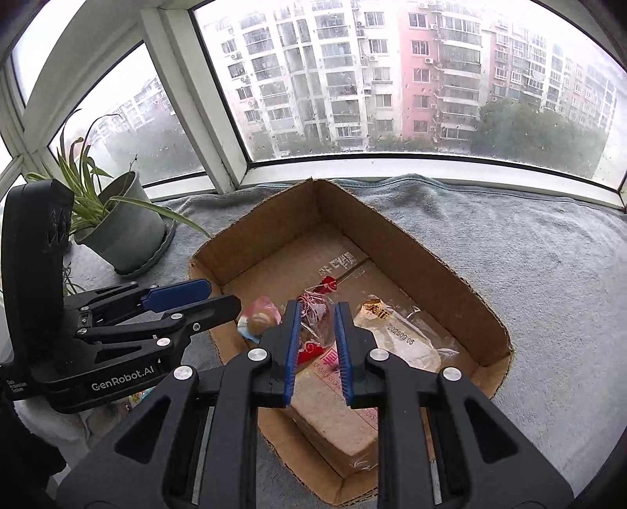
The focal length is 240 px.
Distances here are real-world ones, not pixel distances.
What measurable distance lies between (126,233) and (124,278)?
103mm

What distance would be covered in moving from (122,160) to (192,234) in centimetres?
30.8

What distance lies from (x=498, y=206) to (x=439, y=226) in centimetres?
11.1

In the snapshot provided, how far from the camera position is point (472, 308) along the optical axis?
15.1 cm

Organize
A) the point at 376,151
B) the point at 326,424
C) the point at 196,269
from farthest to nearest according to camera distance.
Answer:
1. the point at 376,151
2. the point at 196,269
3. the point at 326,424

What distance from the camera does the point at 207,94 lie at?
0.255 m

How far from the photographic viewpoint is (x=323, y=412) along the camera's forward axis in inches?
5.50

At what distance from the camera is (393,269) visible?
225 millimetres

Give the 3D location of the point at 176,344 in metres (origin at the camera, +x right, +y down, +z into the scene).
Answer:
(-0.066, 0.047, 0.095)

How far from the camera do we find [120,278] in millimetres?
319

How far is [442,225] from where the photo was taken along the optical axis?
26.5 centimetres

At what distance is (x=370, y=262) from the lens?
0.249 m

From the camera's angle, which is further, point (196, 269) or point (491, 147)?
point (491, 147)

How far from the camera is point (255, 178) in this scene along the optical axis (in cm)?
36.9

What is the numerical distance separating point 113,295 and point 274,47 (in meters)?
0.318

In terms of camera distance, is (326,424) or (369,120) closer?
(326,424)

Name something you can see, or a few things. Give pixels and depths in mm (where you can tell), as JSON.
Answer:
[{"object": "red date packet", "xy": [315, 313]}, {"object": "small pink-and-blue snack", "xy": [260, 317], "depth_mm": 195}, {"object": "clear bread packet", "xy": [403, 340]}, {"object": "open cardboard box", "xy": [412, 250], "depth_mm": 191}, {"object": "potted plant", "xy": [125, 231], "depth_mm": 266}]

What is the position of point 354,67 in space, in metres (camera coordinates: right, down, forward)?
(0.049, -0.224, 0.237)
